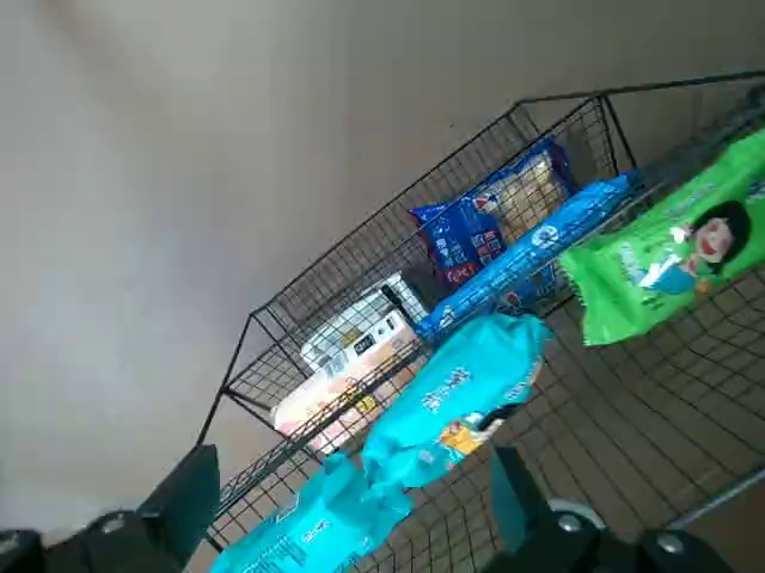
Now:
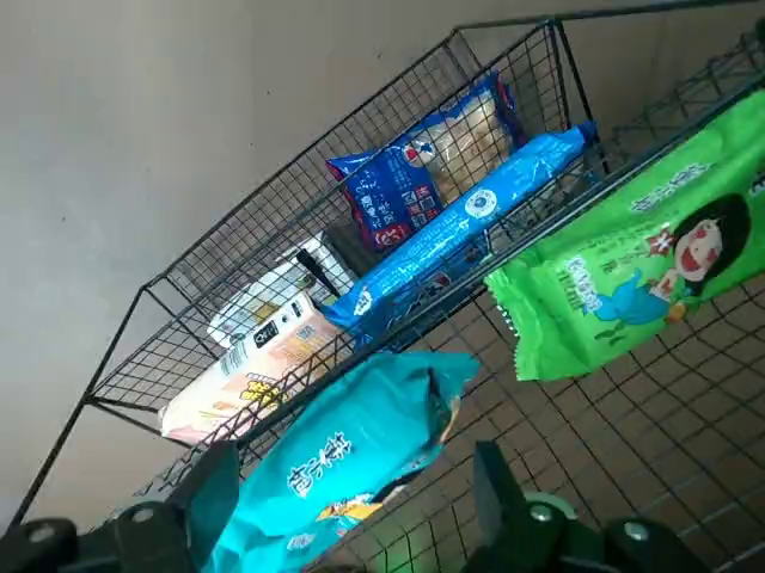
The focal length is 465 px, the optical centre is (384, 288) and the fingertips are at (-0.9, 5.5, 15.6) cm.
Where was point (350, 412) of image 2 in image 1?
[469, 352]
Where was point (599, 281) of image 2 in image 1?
[642, 259]
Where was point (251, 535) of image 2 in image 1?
[393, 444]
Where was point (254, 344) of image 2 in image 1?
[354, 352]
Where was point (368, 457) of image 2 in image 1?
[483, 383]
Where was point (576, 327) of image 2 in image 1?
[628, 296]
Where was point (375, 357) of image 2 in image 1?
[485, 316]
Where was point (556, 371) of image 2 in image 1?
[614, 335]
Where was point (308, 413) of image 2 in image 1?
[437, 356]
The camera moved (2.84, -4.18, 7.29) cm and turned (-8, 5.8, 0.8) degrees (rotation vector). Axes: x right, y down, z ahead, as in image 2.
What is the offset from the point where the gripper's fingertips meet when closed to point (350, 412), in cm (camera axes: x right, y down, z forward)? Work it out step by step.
Same point in image 1: (469, 352)
Lens distortion: small
Without the rotation = (469, 352) rotated by (8, -5.8, -0.8) degrees = (421, 285)
Shift in y = 285 - 412 = -127 px
Pixels from centre = 285 - 288 = -3 px
Depth = (focal length × move down - pixels from centre × move ahead) / shift = (465 × (-4.18) - (-3) × 7.29) / (-127) = (-1943.7 - (-21.87)) / (-127) = -1921.83 / (-127) = 15.1 cm
Right of the camera = (x - centre x) × depth / focal length = (350 - 384) × 15.1 / 465 = -1.1 cm
Down from the camera = (y - centre y) × depth / focal length = (412 - 288) × 15.1 / 465 = 4.0 cm
Offset = (right, down, depth) - fingertips = (-1.1, 4.0, 15.1) - (-0.9, 5.5, 15.6) = (-0.2, -1.5, -0.5) cm
Between the fingers? maybe
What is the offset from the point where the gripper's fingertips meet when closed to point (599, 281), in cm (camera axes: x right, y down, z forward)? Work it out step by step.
Same point in image 1: (642, 259)
Lens distortion: small
Without the rotation = (642, 259) rotated by (8, -5.8, -0.8) degrees = (587, 193)
Shift in y = 193 - 281 = -88 px
Pixels from centre = 193 - 288 = -95 px
Depth = (focal length × move down - pixels from centre × move ahead) / shift = (465 × (-4.18) - (-95) × 7.29) / (-88) = (-1943.7 - (-692.55)) / (-88) = -1251.15 / (-88) = 14.2 cm
Right of the camera = (x - centre x) × depth / focal length = (599 - 384) × 14.2 / 465 = 6.6 cm
Down from the camera = (y - centre y) × depth / focal length = (281 - 288) × 14.2 / 465 = -0.2 cm
Offset = (right, down, depth) - fingertips = (6.6, -0.2, 14.2) - (-0.9, 5.5, 15.6) = (7.5, -5.7, -1.4) cm
Between the fingers? no
